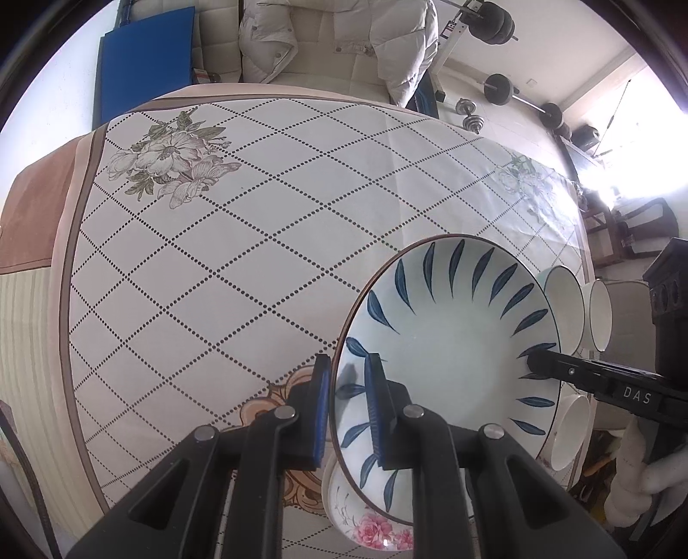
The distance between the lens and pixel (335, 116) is 297 millimetres.
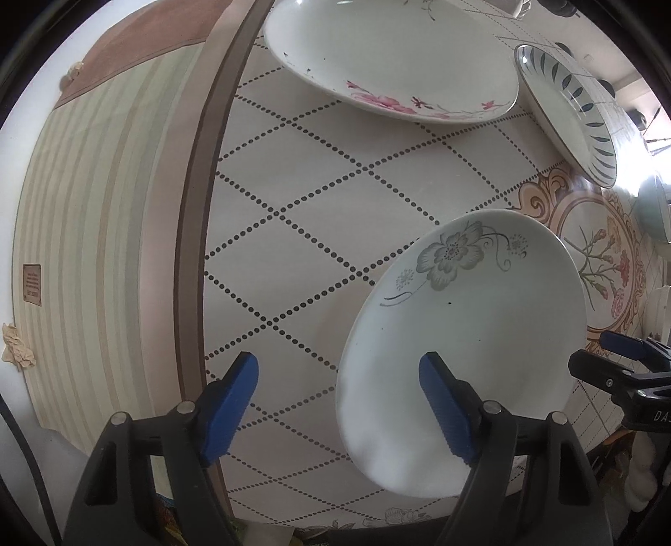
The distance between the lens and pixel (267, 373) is 204 millimetres.
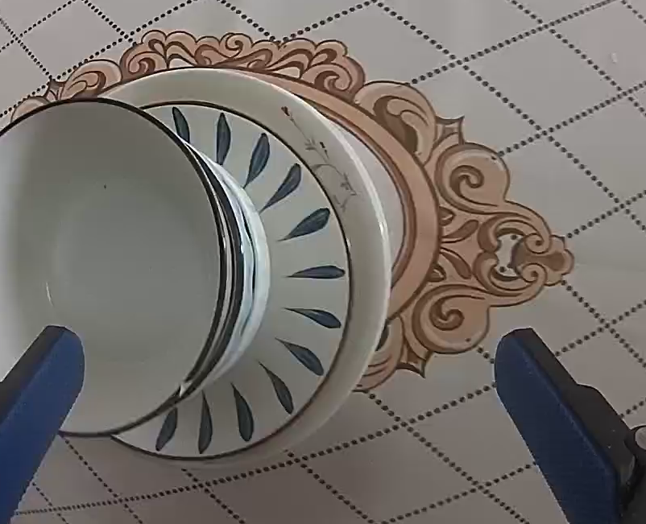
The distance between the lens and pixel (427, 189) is 267 millimetres.
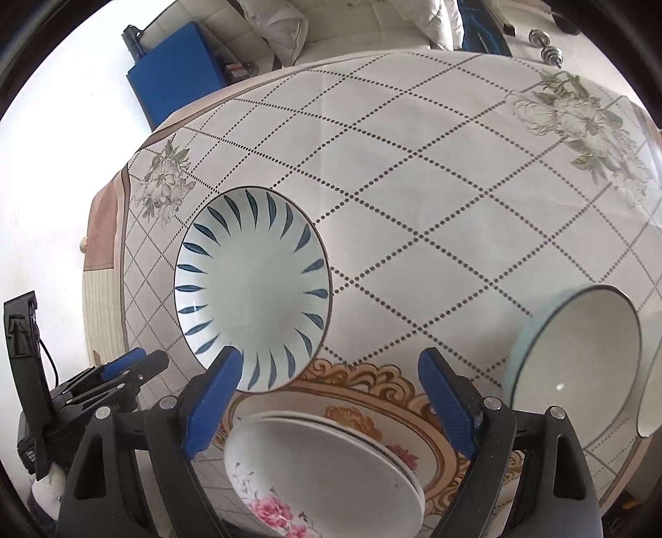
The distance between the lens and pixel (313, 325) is 215 millimetres.
